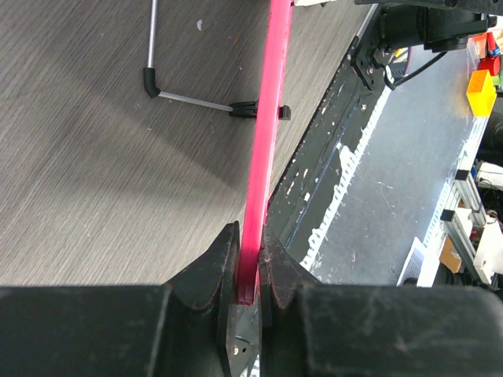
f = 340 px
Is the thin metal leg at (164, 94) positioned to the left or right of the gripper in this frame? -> left
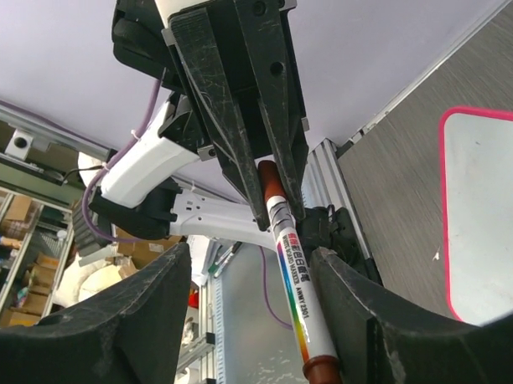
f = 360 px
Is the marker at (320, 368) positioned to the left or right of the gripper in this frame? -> right
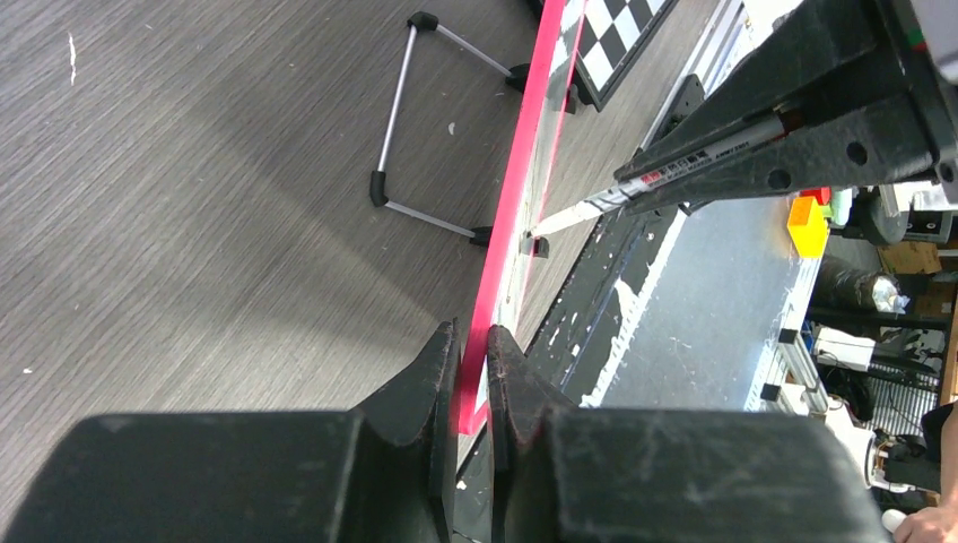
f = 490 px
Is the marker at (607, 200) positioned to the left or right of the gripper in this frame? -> right
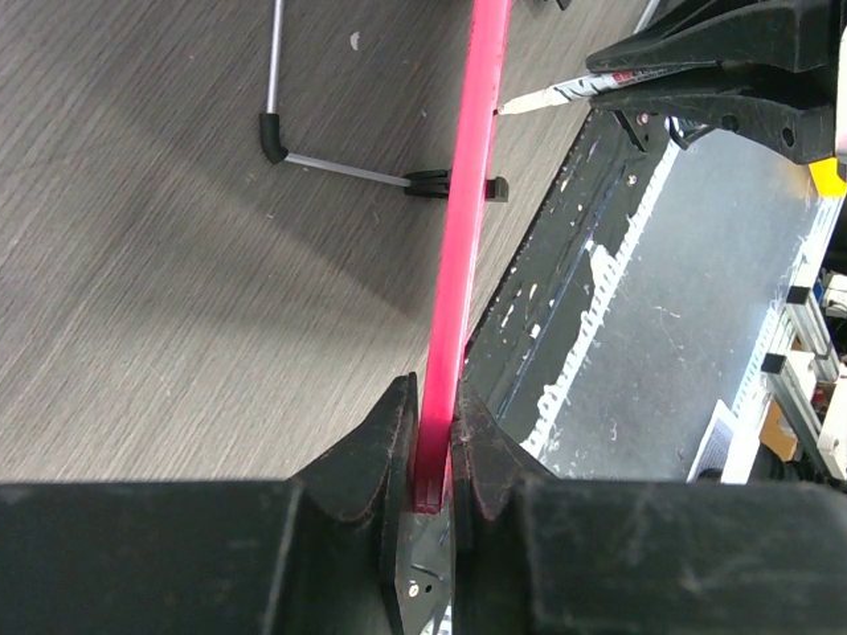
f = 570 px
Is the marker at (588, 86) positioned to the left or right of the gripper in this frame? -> right
